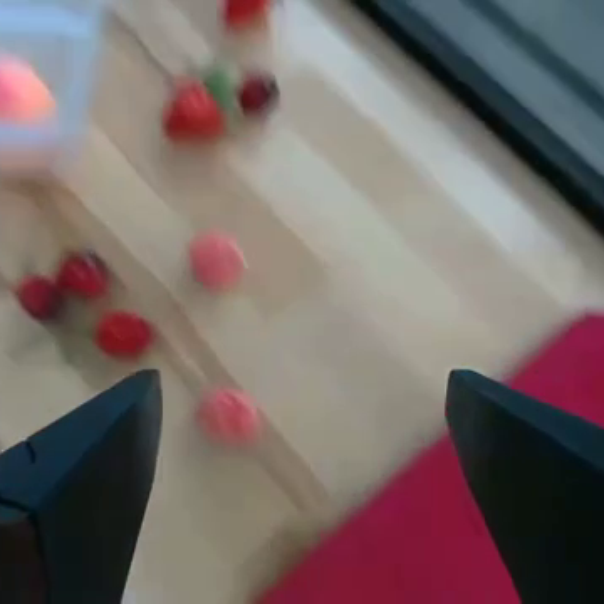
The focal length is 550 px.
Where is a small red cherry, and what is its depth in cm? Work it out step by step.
Position in the image: (123, 333)
Endpoints: (98, 322), (147, 346)
Size in pixels = √((147 - 98)² + (346 - 322)²) = 55 px
True size ≈ 2.5 cm
Depth = focal length × true size / size in pixels = 550 × 2.5 / 55 = 25.0 cm
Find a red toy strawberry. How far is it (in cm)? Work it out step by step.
Position in the image: (193, 119)
Endpoints: (193, 79), (193, 140)
Size in pixels = 140 - 79 = 61 px
True size ≈ 3.1 cm
Depth = focal length × true size / size in pixels = 550 × 3.1 / 61 = 28.0 cm
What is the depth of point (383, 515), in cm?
25.0
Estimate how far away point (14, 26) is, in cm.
32.6
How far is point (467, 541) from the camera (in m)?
0.247
